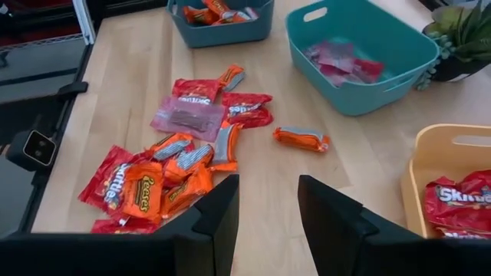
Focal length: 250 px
How much approach distance remains between the fingertips and the pink packet at x=182, y=117? In meters, please. Answer: The pink packet at x=182, y=117 is 0.288 m ahead.
Give me the side offset to the yellow bin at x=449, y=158, measured from the fingertips. In meters, please. Answer: Estimate: 0.223 m right.
Compute the distance from the fingertips to the orange candy packet at x=305, y=139. In meters, please. Answer: It measures 0.236 m.
Depth to the yellow bin, please. In meters, please. Answer: Maybe 0.283 m.
